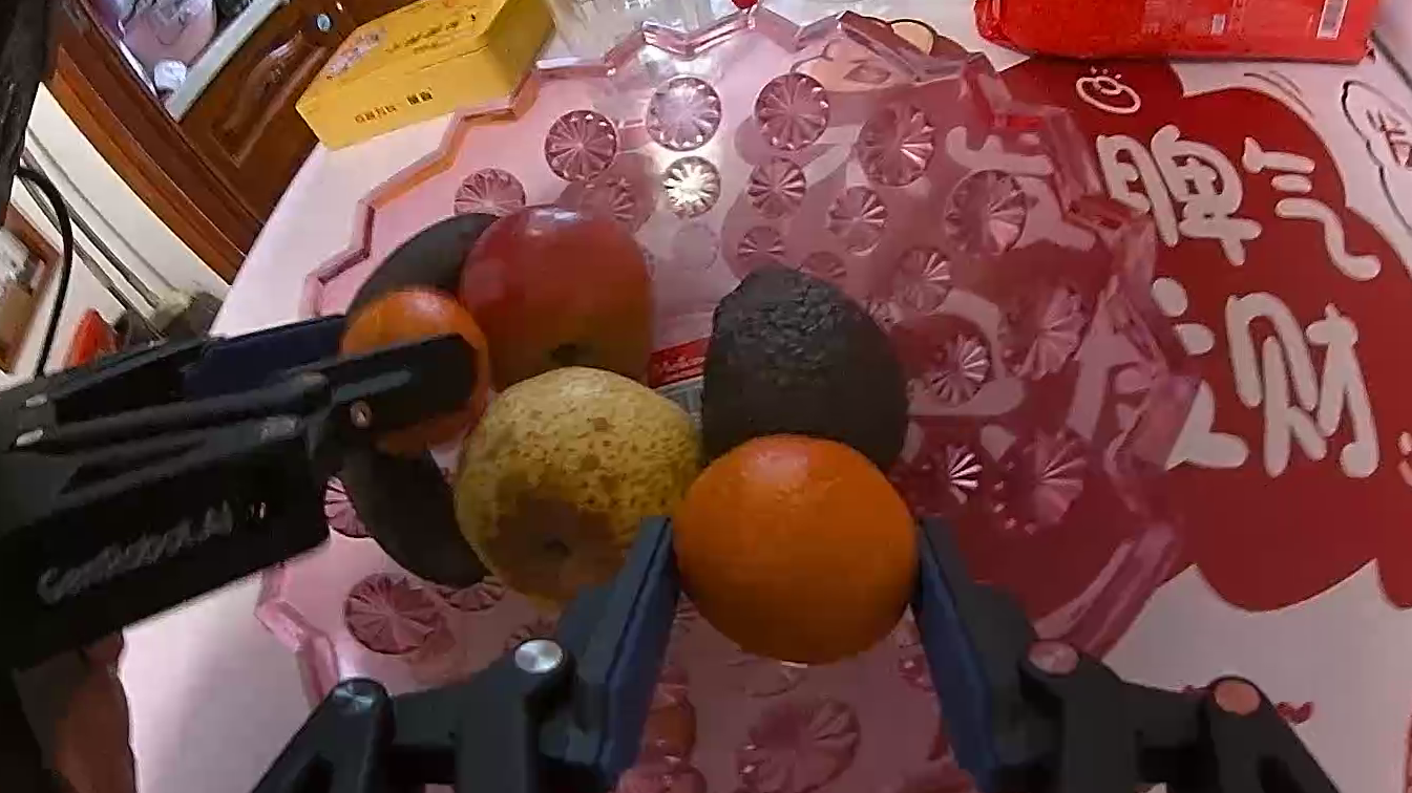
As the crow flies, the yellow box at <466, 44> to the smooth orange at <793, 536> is 0.35 m.
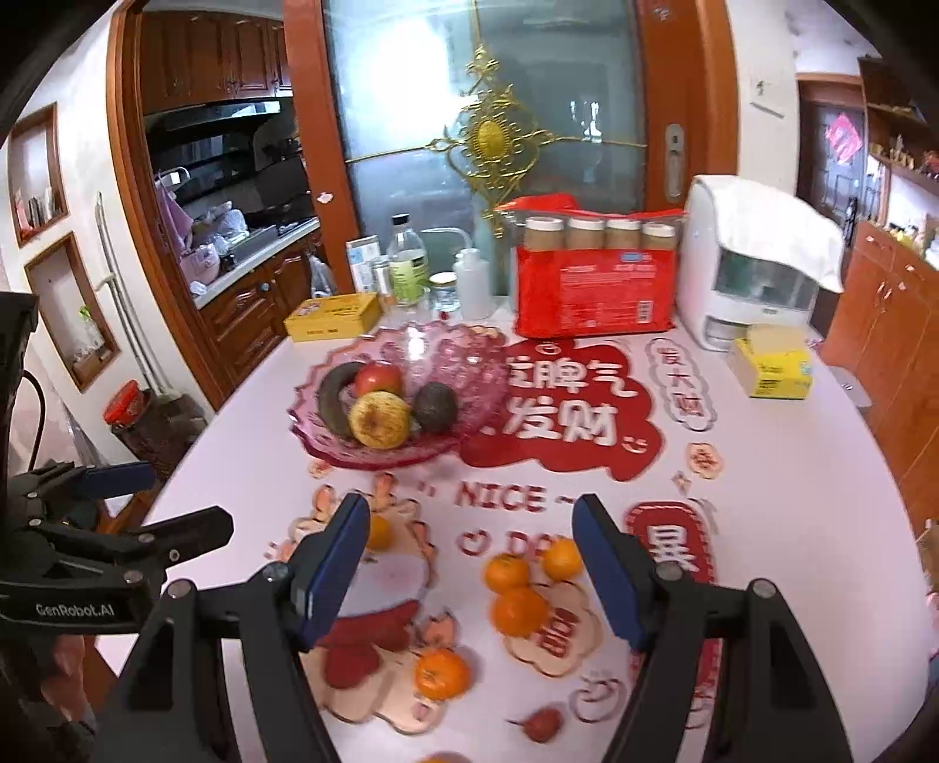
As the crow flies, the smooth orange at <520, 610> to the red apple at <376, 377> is 0.32 m.
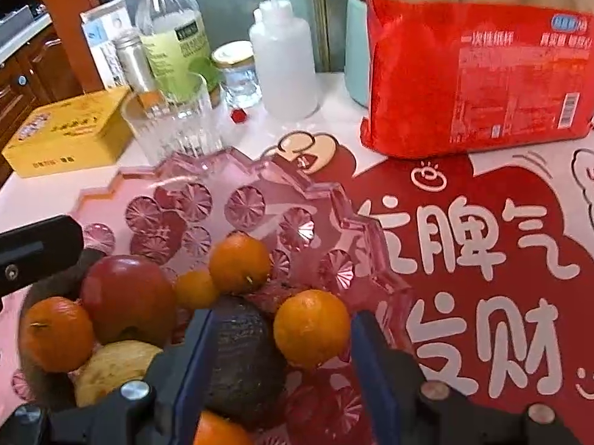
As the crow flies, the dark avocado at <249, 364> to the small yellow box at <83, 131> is 0.33 m.
